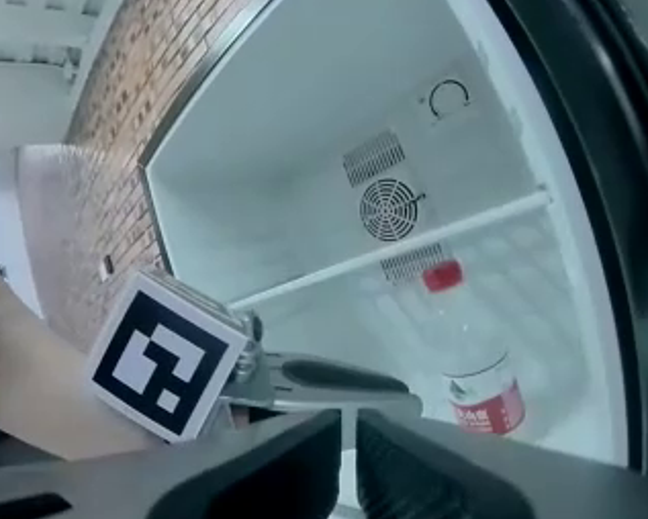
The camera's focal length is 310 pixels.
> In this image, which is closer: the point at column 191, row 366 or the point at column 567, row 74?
the point at column 567, row 74
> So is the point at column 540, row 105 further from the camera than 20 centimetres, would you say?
no
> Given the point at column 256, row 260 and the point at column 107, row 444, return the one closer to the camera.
the point at column 107, row 444
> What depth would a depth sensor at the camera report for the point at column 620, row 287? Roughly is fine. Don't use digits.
nine centimetres
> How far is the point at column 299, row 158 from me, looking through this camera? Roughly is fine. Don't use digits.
forty-five centimetres
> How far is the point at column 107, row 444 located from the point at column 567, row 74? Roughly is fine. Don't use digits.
twenty-five centimetres
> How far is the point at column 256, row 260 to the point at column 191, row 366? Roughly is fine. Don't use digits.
thirty centimetres
